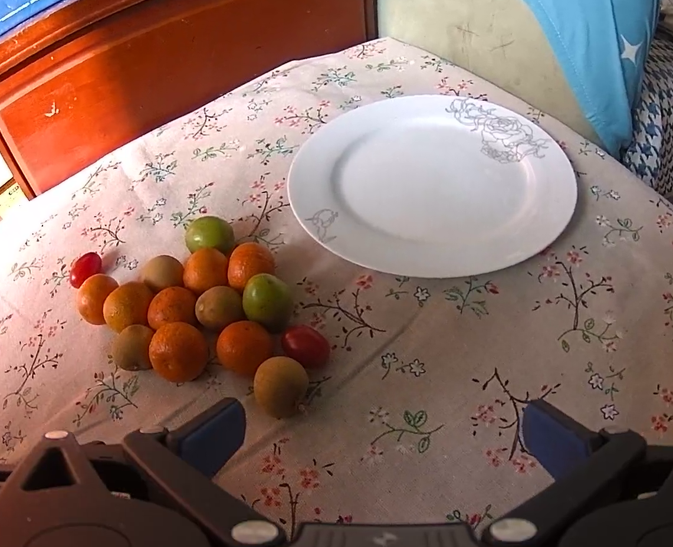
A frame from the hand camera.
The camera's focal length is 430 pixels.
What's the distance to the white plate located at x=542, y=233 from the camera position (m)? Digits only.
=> 0.246
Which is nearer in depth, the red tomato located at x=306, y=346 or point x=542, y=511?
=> point x=542, y=511
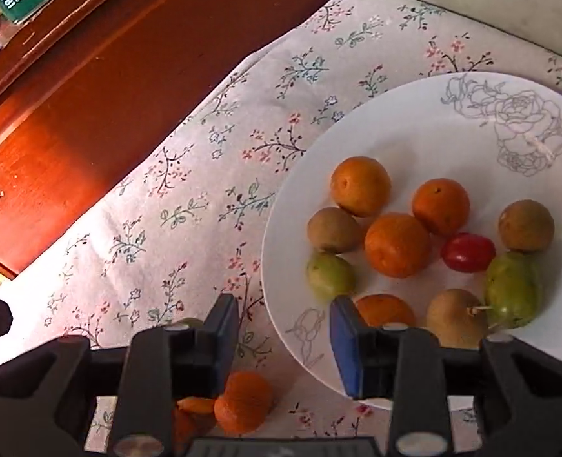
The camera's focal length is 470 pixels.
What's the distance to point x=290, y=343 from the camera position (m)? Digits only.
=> 0.241
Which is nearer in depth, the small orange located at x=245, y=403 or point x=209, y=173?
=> small orange located at x=245, y=403
